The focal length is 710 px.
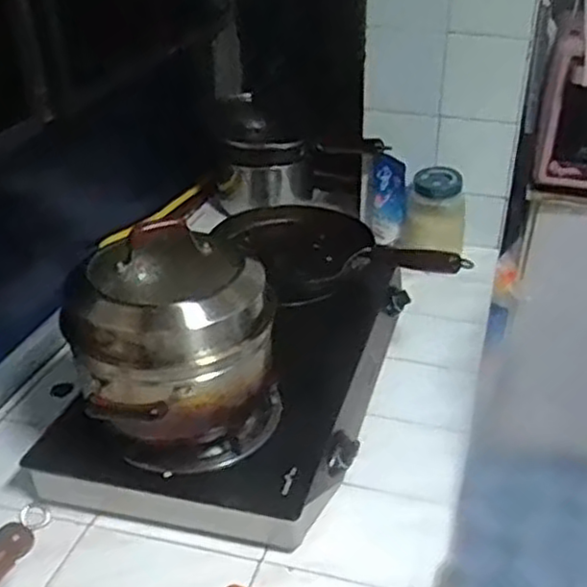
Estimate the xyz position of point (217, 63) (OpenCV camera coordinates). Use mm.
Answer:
(-145, -449, 1490)

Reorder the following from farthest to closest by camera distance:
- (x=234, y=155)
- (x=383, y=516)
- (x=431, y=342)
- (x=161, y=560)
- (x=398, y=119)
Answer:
(x=234, y=155)
(x=398, y=119)
(x=431, y=342)
(x=383, y=516)
(x=161, y=560)

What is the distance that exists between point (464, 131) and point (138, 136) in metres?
0.64

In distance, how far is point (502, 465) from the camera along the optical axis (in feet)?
5.94

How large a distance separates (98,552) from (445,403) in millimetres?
525

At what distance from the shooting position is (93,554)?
841 mm

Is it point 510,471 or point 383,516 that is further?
point 510,471

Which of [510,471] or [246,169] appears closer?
[246,169]

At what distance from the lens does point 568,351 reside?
1778 mm

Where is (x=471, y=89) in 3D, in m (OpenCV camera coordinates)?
(0.319, -0.362, 1.289)

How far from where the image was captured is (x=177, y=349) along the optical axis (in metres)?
0.87

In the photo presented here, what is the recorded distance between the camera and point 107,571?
2.700 ft

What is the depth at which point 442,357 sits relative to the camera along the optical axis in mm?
1128

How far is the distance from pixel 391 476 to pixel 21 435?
524 millimetres

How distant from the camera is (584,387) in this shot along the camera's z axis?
5.930 feet

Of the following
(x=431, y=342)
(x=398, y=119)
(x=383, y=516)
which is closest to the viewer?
(x=383, y=516)

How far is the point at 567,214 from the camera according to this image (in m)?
1.56

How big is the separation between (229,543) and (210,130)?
93.2cm

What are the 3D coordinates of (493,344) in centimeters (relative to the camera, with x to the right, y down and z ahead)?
(51.4, 13.0, 179.1)

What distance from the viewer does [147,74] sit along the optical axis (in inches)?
57.86

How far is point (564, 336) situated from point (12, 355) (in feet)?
4.21

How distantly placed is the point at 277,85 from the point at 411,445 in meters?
0.81

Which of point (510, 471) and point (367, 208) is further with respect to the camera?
point (510, 471)
